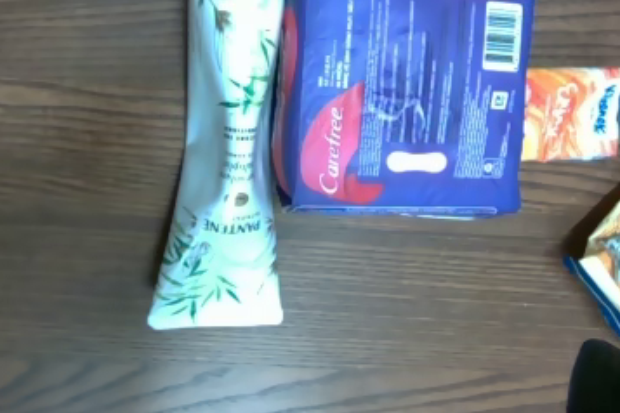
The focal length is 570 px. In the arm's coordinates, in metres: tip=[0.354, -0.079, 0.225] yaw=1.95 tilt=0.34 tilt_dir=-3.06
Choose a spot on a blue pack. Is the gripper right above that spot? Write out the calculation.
Blue pack: at (405, 84)
Spot straight below the gripper: (223, 190)
Error right in the image ≈ 0.085 m
Error up in the image ≈ 0.053 m
Image right, in the arm's axes = (cos(yaw), sin(yaw)) = (cos(1.95), sin(1.95)) = (-0.370, 0.929)
Image up, in the arm's axes = (-sin(yaw), cos(yaw)) = (-0.929, -0.370)
Move = error right × image right + error up × image up = 0.085 × (-0.370, 0.929) + 0.053 × (-0.929, -0.370) = (-0.081, 0.059) m
Goal = tip + move = (0.354, -0.079) + (-0.081, 0.059) = (0.273, -0.020) m
Length of the move = √((-0.081)² + 0.059²) = 0.100 m
Lined up (within 0.02 m)? 0.100 ≥ 0.02, so no
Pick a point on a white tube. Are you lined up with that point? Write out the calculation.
White tube: at (223, 155)
Spot straight below the gripper: (223, 190)
Error right in the image ≈ 0.000 m
Error up in the image ≈ 0.017 m
Image right, in the arm's axes = (cos(yaw), sin(yaw)) = (cos(1.95), sin(1.95)) = (-0.370, 0.929)
Image up, in the arm's axes = (-sin(yaw), cos(yaw)) = (-0.929, -0.370)
Move = error right × image right + error up × image up = 0.000 × (-0.370, 0.929) + 0.017 × (-0.929, -0.370) = (-0.016, -0.006) m
Goal = tip + move = (0.354, -0.079) + (-0.016, -0.006) = (0.338, -0.085) m
Length of the move = √((-0.016)² + (-0.006)²) = 0.017 m
Lined up (within 0.02 m)? 0.017 < 0.02, so yes
